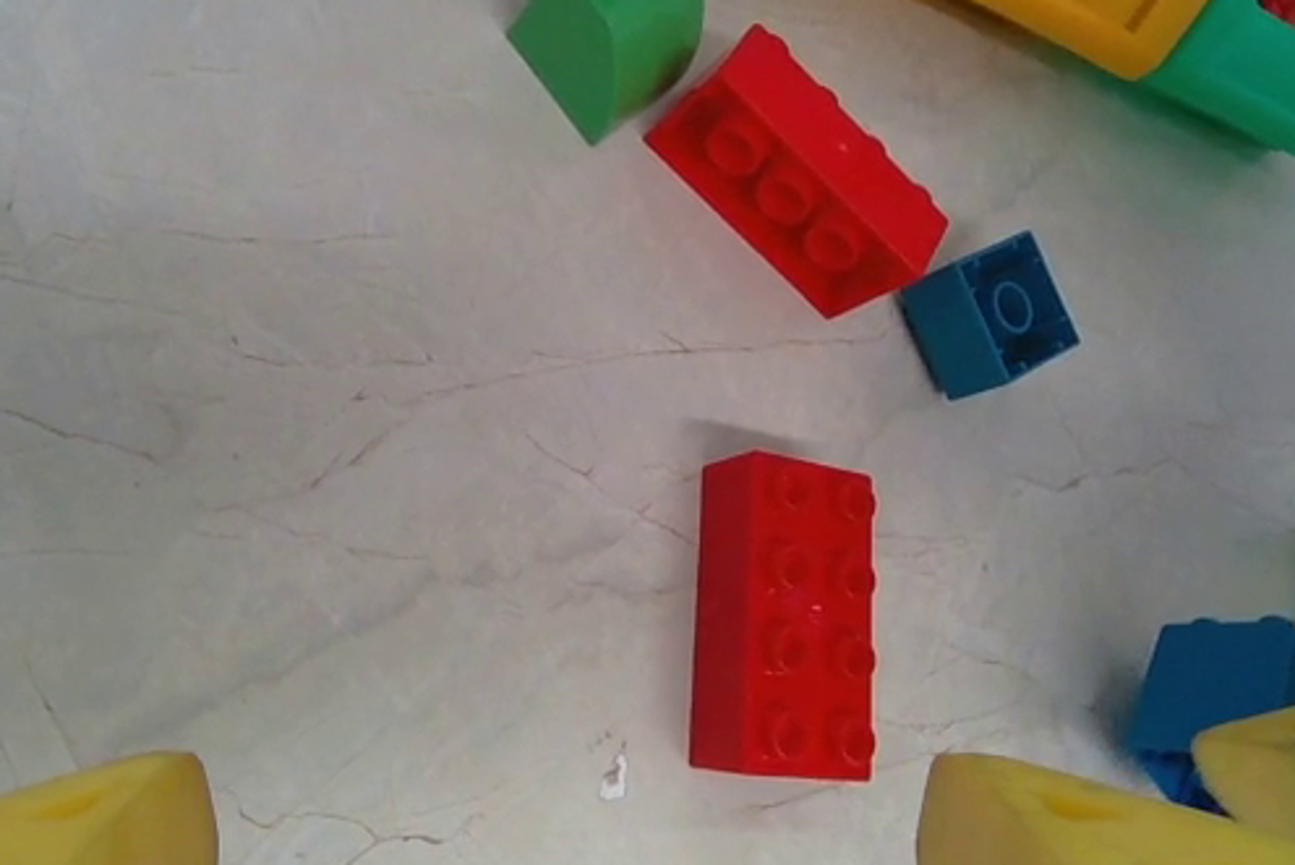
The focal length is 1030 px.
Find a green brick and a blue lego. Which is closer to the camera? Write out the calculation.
Green brick: at (607, 35), depth ≈ 20.8 cm
Blue lego: at (988, 314), depth ≈ 25.4 cm
Comparison: 20.8 < 25.4
Closer to the camera: green brick
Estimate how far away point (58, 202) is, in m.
0.178
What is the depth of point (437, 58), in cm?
21.9
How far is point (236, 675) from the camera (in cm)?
17.4
